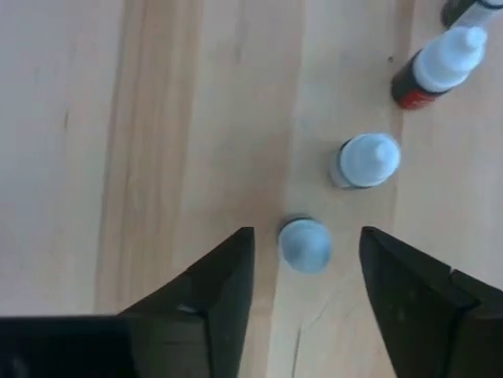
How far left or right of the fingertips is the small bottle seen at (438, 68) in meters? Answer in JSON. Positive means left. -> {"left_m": -0.039}
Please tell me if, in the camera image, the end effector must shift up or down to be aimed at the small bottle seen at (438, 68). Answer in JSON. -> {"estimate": "up"}
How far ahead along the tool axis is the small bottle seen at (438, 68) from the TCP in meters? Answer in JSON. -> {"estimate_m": 0.019}
